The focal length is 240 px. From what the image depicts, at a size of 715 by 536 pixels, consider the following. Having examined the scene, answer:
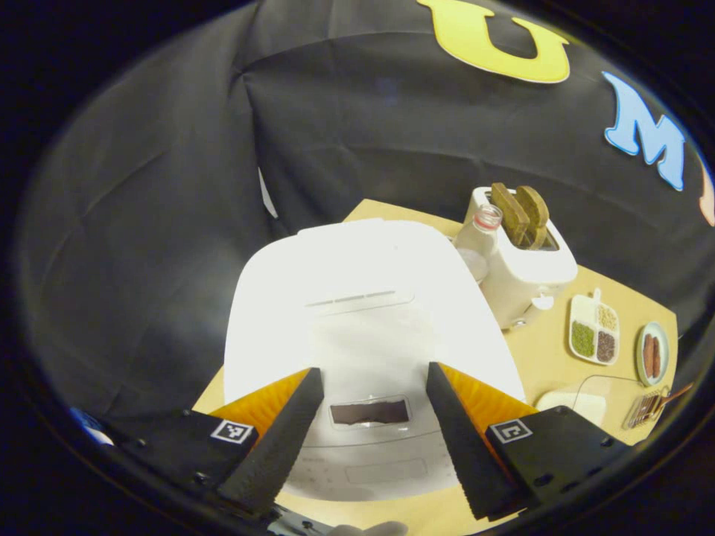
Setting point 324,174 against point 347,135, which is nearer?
point 347,135

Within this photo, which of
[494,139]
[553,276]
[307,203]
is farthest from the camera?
[307,203]

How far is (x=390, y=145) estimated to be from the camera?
0.358 metres

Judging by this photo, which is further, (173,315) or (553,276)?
(173,315)

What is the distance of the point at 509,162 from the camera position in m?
0.288

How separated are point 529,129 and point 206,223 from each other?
0.681 m

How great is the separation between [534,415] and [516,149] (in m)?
0.388

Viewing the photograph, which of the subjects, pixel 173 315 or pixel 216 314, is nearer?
pixel 173 315

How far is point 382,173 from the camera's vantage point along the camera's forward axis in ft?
1.343

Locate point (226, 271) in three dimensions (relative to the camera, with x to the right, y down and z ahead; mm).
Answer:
(-364, 10, 587)

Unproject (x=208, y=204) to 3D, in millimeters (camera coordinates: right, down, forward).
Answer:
(-357, -170, 466)

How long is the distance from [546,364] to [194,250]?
79.5cm

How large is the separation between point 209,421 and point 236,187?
588 mm

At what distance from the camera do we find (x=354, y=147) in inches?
15.23

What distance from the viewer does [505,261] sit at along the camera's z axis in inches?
9.79

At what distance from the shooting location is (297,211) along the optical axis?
0.566 meters

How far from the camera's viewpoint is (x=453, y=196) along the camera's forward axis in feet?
1.273

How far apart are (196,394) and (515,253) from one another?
3.331 ft

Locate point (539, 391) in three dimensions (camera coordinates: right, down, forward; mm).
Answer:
(307, 244, 263)

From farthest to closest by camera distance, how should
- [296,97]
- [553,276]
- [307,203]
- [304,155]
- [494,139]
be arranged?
[307,203] → [304,155] → [296,97] → [494,139] → [553,276]

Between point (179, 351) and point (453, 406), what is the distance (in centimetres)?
73.3

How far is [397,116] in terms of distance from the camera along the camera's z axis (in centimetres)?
30.8

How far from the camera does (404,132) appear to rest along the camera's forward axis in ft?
1.075
